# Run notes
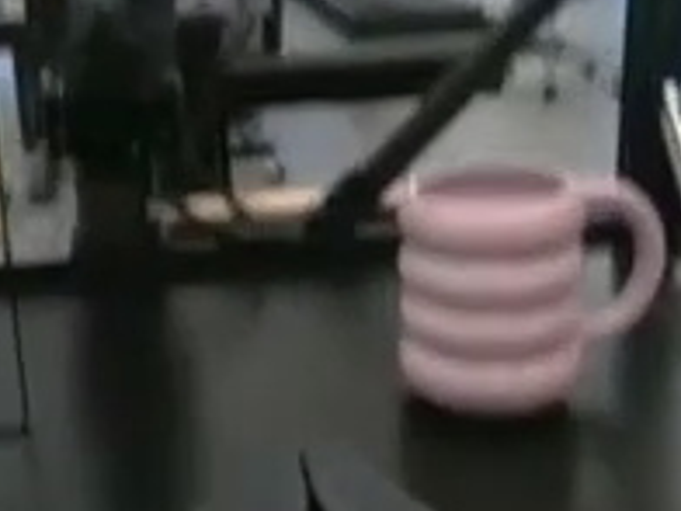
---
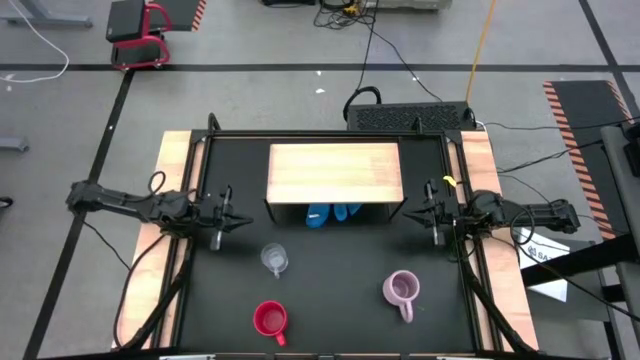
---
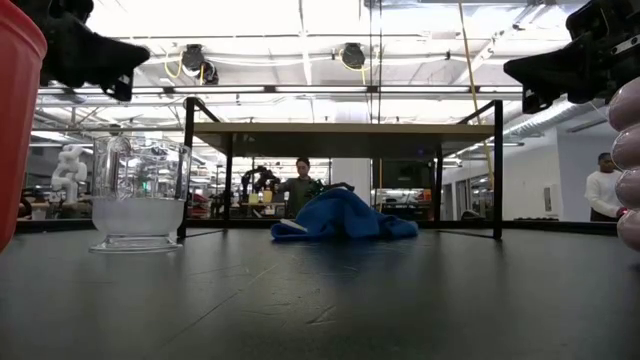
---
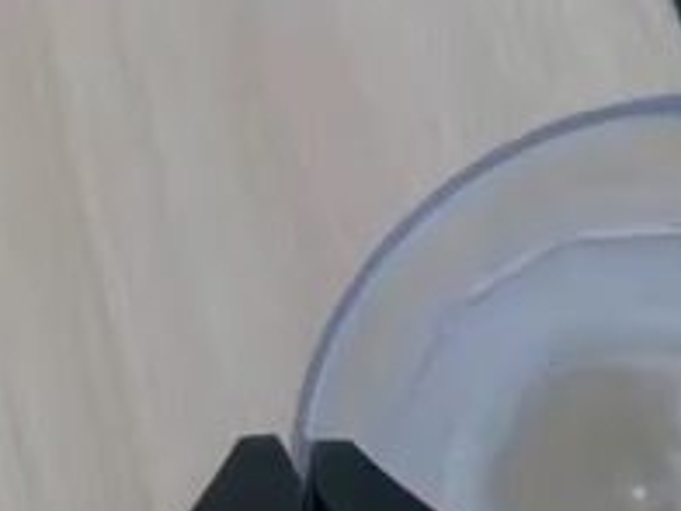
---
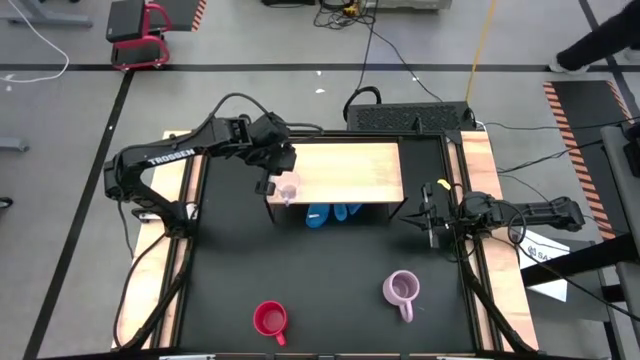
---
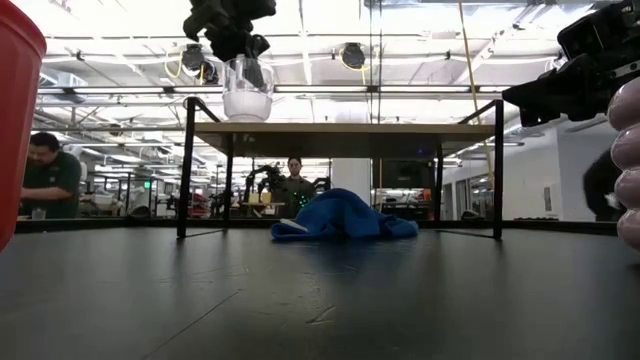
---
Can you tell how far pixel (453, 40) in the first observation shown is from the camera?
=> 120 cm.
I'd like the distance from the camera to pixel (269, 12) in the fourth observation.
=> 18 cm.
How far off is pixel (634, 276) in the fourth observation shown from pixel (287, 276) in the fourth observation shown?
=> 5 cm.
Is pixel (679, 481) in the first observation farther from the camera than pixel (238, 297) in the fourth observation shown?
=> Yes.
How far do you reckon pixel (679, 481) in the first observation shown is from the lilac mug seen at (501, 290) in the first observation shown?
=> 11 cm.
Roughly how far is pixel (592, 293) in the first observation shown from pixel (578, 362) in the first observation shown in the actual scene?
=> 15 cm.
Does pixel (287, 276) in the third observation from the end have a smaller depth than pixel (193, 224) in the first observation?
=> Yes.
